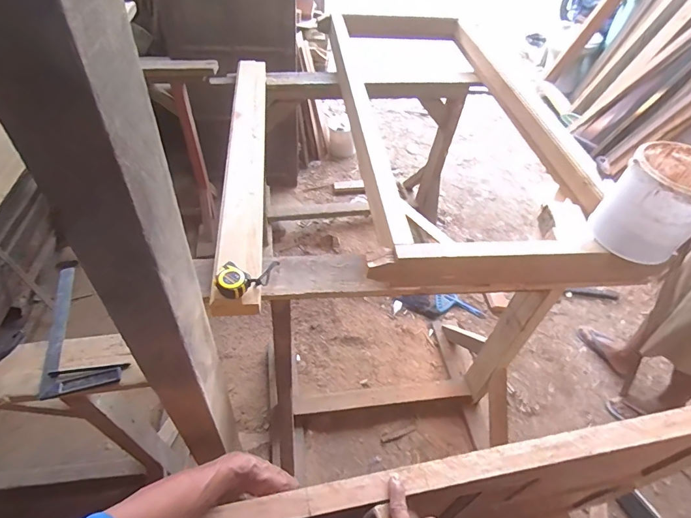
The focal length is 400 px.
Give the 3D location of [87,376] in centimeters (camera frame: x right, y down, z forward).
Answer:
(-44.1, 20.1, 66.0)

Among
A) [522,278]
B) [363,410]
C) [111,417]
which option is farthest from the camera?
[363,410]

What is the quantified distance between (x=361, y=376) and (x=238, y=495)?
994 mm

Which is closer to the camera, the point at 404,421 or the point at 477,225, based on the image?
the point at 404,421

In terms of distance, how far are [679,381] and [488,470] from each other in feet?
3.886

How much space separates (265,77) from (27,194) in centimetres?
107.8

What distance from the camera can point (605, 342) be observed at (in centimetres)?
174.5

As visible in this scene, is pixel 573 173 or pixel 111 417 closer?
pixel 111 417

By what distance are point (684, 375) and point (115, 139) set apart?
5.593 feet

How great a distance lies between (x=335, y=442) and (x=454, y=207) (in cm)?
144.0

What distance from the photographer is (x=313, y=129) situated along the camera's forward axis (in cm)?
237.8

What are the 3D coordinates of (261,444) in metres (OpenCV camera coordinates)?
(-0.282, 0.616, 1.323)

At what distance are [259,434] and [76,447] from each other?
59.9 cm

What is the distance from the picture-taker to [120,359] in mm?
690

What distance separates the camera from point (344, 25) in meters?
1.767

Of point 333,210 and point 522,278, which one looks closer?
point 522,278

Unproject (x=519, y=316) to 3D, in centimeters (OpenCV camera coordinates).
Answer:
(48.2, 15.9, 116.3)

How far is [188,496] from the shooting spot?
0.487m

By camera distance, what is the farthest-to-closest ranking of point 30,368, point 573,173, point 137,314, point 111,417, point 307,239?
point 307,239 → point 573,173 → point 111,417 → point 30,368 → point 137,314

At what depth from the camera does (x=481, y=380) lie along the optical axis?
139.7 cm

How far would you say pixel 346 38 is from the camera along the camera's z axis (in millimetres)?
1668

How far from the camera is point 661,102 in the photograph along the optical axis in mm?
2208

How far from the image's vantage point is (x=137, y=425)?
0.938 meters
